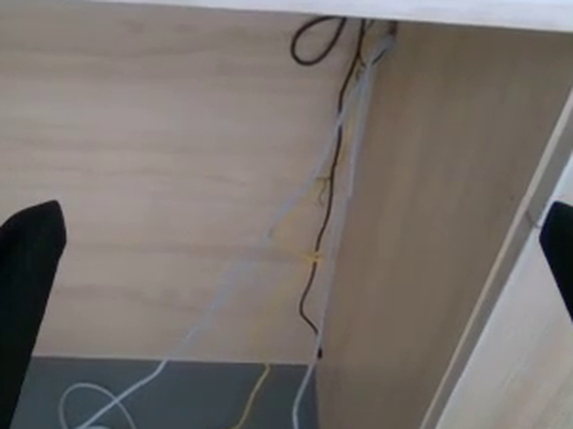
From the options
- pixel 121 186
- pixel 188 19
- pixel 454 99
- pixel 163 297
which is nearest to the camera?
pixel 454 99

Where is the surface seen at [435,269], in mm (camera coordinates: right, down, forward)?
(138, 51, 586)

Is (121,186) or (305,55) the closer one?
(305,55)

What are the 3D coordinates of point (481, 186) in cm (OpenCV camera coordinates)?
(15.0, -2.1, 49.4)

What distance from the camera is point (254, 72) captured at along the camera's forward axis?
87.0 cm

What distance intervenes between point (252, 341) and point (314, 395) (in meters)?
0.159

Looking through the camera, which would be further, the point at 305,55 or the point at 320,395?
the point at 320,395

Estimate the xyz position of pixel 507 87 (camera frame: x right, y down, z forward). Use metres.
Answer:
(0.158, -0.090, 0.460)

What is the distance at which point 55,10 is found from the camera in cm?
80.6

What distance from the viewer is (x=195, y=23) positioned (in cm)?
82.7

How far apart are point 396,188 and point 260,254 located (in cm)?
39.4

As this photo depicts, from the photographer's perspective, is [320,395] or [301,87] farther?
[320,395]

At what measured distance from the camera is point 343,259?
100.4 centimetres

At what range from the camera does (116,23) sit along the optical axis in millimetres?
820

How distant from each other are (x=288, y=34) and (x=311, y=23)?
0.108 ft

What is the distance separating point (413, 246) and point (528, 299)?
0.197 meters

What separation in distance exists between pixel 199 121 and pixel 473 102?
0.480m

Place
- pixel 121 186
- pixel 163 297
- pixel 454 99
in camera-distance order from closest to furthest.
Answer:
pixel 454 99, pixel 121 186, pixel 163 297

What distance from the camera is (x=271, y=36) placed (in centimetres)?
84.2

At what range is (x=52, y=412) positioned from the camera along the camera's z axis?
113.4 centimetres

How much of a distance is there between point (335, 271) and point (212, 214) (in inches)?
8.87

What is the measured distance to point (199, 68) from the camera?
2.837ft

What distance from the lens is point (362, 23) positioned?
2.669 ft
